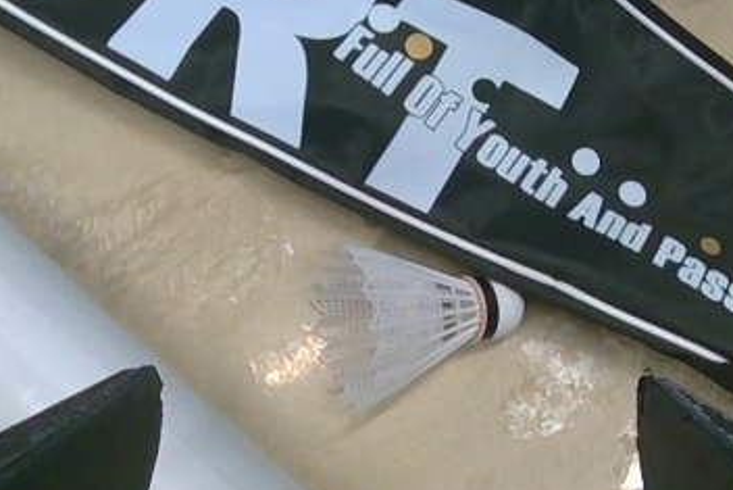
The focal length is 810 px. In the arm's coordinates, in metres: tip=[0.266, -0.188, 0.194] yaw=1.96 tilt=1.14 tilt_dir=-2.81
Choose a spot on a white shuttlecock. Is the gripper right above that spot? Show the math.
White shuttlecock: at (407, 324)
Spot straight below the gripper: (354, 453)
Gap right in the picture: about 0.015 m
Gap up in the picture: about 0.040 m
Picture right, in the arm's axes = (cos(yaw), sin(yaw)) = (cos(1.96), sin(1.96)) = (-0.379, 0.925)
Picture up, in the arm's axes = (-sin(yaw), cos(yaw)) = (-0.925, -0.379)
Move = gap right * picture right + gap up * picture up = 0.015 * (-0.379, 0.925) + 0.040 * (-0.925, -0.379) = (-0.043, -0.001) m
Goal = tip + move = (0.266, -0.188) + (-0.043, -0.001) = (0.223, -0.189) m
Length of the move = sqrt((-0.043)^2 + (-0.001)^2) = 0.043 m
Lined up (within 0.02 m)? 0.043 >= 0.02, so no
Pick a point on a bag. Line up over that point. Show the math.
Bag: at (594, 126)
Spot straight below the gripper: (354, 453)
Gap right in the picture: about 0.098 m
Gap up in the picture: about 0.137 m
Picture right, in the arm's axes = (cos(yaw), sin(yaw)) = (cos(1.96), sin(1.96)) = (-0.379, 0.925)
Picture up, in the arm's axes = (-sin(yaw), cos(yaw)) = (-0.925, -0.379)
Move = gap right * picture right + gap up * picture up = 0.098 * (-0.379, 0.925) + 0.137 * (-0.925, -0.379) = (-0.164, 0.039) m
Goal = tip + move = (0.266, -0.188) + (-0.164, 0.039) = (0.102, -0.149) m
Length of the move = sqrt((-0.164)^2 + 0.039^2) = 0.169 m
Lined up before the move (within 0.02 m)? 0.169 >= 0.02, so no
